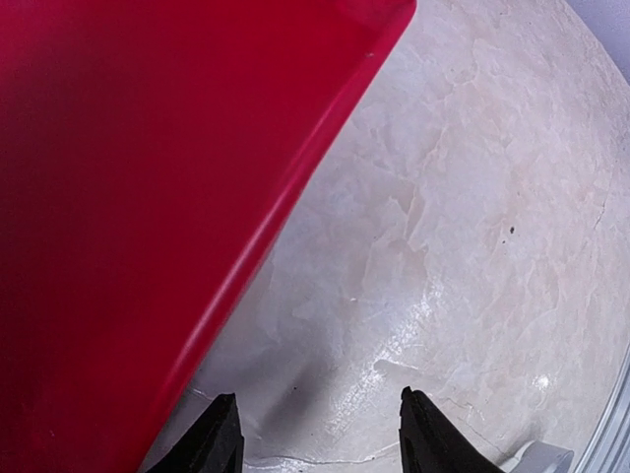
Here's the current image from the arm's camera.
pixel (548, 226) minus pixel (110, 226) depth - 0.060 m
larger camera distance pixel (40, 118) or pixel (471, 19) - pixel (471, 19)
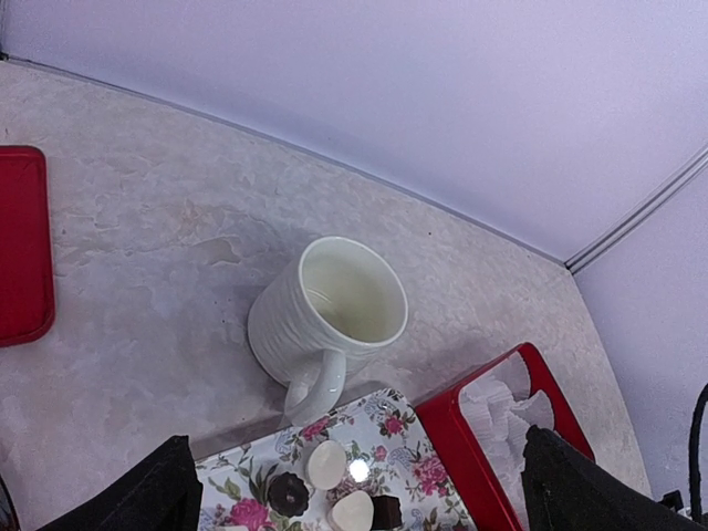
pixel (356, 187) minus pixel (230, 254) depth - 0.174 m
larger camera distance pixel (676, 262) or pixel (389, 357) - pixel (676, 262)
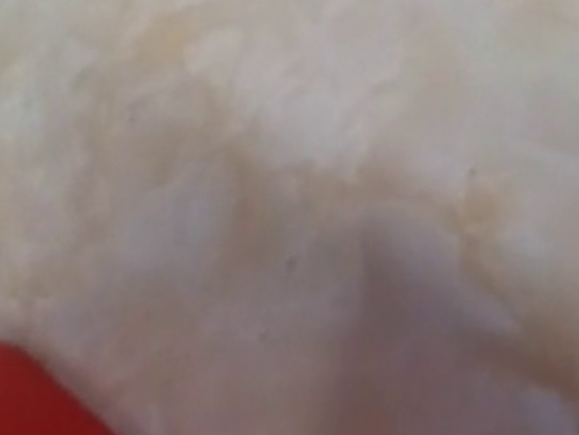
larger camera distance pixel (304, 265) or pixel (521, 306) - pixel (304, 265)
